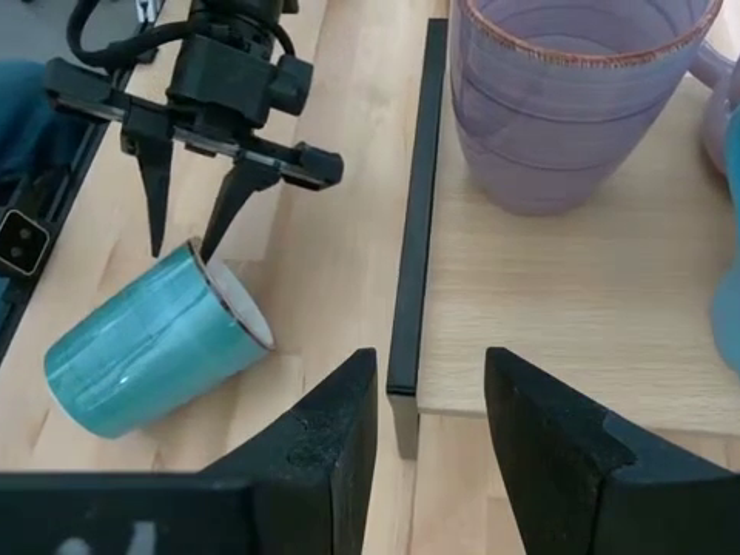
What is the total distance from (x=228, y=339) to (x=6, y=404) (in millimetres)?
197

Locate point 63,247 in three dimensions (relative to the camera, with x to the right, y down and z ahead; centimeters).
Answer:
(-26.7, -2.6, 44.4)

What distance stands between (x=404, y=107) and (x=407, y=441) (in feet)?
1.077

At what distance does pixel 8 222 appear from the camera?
404 millimetres

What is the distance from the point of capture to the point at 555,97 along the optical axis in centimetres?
16.8

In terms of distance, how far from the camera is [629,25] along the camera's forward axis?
19.8 centimetres

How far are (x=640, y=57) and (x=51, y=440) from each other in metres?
0.423

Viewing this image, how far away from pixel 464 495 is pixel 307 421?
28.7 cm

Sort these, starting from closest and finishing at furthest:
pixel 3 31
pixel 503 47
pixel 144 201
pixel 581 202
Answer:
pixel 503 47 < pixel 581 202 < pixel 144 201 < pixel 3 31

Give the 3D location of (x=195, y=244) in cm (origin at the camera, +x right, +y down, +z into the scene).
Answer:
(-11.3, -2.1, 32.7)

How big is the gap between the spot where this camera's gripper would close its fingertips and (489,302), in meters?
0.123

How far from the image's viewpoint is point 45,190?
17.94 inches

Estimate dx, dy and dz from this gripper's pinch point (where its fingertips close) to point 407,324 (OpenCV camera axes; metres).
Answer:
(0.000, -0.001, 0.082)

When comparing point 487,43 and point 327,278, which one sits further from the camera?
point 327,278

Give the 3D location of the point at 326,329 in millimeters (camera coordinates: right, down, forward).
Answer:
(-33, 40, 385)

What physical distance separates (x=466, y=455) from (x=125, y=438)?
0.790 ft

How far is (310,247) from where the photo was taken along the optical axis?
1.379ft

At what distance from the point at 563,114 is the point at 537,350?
0.098 meters

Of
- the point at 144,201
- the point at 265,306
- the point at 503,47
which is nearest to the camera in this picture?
the point at 503,47

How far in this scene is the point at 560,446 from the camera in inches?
2.71

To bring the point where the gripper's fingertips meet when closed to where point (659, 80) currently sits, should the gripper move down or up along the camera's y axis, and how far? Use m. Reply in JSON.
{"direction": "up", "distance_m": 0.085}

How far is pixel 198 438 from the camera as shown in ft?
1.169

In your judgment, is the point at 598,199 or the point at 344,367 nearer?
the point at 344,367

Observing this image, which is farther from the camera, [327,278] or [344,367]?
[327,278]

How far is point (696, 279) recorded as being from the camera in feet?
0.725

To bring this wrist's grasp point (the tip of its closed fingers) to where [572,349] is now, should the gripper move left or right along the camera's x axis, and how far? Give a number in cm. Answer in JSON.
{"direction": "right", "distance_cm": 7.3}

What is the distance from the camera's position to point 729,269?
0.222 m
